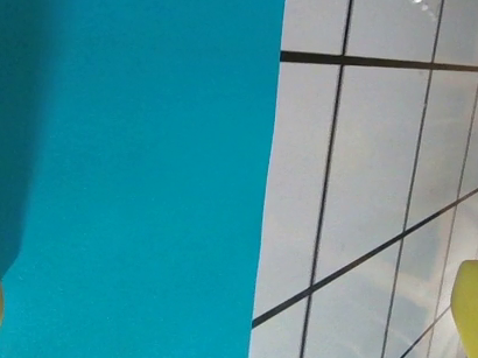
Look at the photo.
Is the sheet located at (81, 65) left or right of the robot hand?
left
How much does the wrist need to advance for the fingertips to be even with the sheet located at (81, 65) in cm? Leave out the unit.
2.8
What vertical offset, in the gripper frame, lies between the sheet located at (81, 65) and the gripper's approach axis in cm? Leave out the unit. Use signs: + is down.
-3.6
